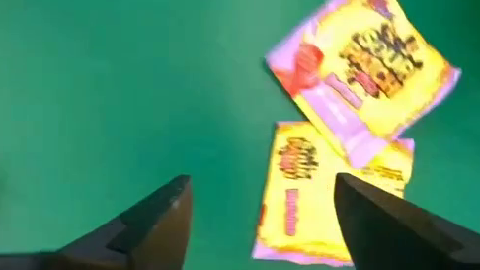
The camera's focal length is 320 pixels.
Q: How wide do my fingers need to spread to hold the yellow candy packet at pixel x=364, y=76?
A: Maybe 3.1 inches.
